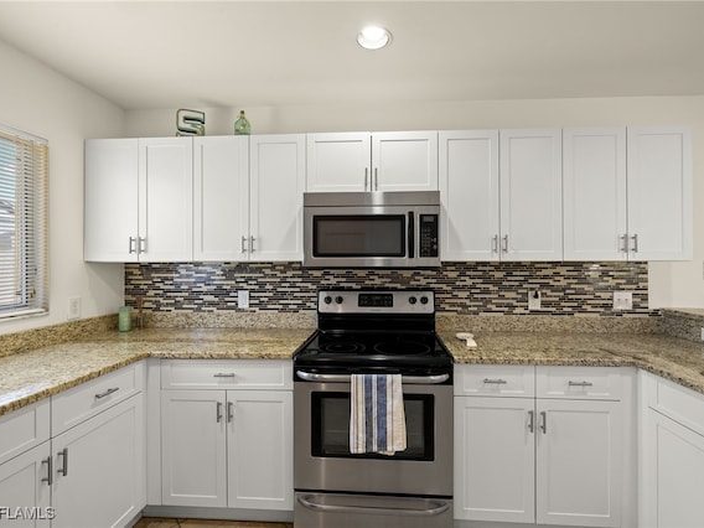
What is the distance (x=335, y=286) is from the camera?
8.51ft

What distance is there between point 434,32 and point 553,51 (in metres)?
0.64

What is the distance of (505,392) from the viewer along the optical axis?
1861mm

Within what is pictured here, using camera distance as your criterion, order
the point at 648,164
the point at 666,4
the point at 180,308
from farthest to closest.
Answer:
the point at 180,308, the point at 648,164, the point at 666,4

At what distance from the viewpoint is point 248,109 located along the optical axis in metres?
2.67

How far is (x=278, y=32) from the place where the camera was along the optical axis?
1792 millimetres

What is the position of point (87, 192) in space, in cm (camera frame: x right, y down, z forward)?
(-161, -44, 243)

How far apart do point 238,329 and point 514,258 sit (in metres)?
1.80

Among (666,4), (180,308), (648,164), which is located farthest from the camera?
(180,308)

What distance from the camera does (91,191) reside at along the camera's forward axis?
2426 mm

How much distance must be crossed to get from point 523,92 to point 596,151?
0.58 metres

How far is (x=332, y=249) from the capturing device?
2.20m

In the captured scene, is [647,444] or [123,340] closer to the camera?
[647,444]

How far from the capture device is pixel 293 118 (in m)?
2.63

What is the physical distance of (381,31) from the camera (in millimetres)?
1755

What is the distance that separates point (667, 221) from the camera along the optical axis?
6.91ft

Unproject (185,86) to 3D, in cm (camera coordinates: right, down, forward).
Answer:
(-99, -106, 236)

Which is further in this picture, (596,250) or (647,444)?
(596,250)

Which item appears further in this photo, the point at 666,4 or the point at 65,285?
the point at 65,285

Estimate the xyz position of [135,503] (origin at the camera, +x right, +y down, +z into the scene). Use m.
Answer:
(-1.06, 1.18, 1.95)

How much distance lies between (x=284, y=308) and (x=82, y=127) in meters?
1.63

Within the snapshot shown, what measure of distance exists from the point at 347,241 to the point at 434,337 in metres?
0.78

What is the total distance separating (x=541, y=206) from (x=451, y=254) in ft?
1.89
